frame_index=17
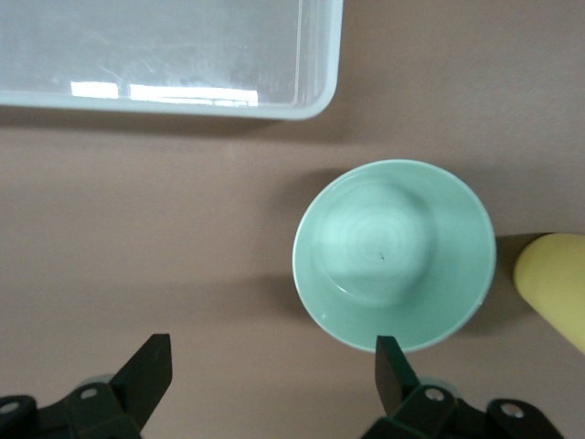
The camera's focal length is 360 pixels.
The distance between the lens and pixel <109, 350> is 10.4 inches.
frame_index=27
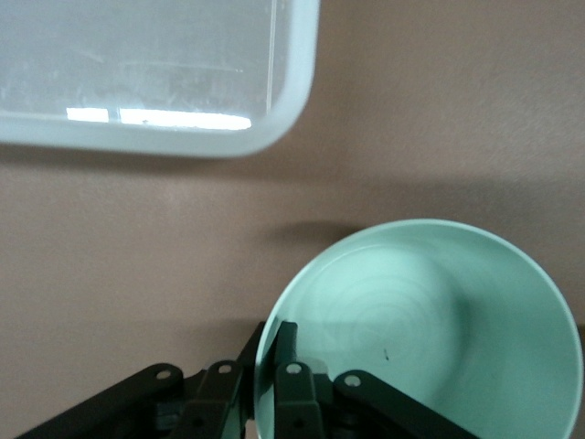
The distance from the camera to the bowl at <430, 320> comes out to 6.6 inches.
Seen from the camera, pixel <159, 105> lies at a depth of 6.0 inches.
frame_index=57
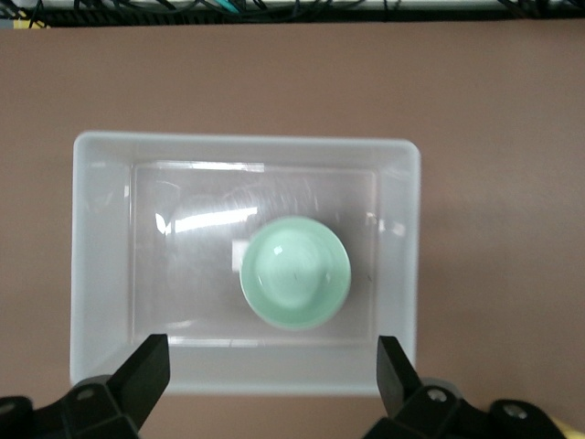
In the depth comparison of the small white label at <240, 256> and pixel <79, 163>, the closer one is pixel <79, 163>.
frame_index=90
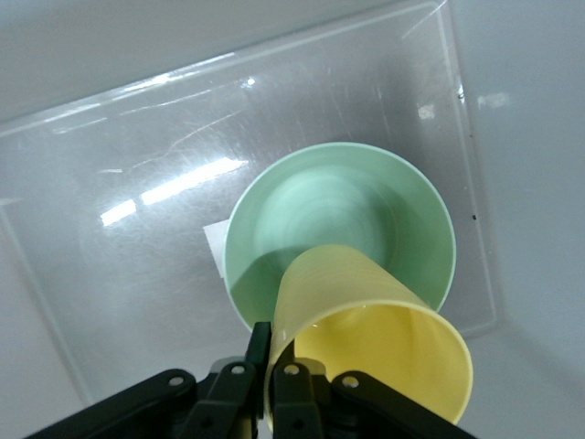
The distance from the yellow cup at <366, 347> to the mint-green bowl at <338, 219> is 3.0 inches.
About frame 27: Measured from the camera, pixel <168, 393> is 4.1 inches away.
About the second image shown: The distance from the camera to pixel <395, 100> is 5.9 inches.
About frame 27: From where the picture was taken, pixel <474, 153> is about 6.0 inches away.
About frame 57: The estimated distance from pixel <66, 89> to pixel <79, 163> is 6.3 inches.
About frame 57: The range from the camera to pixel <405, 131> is 16.9 inches.
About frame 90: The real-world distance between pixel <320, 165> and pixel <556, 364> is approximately 8.4 inches.
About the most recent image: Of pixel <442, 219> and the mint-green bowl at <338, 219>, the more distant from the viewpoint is the mint-green bowl at <338, 219>.
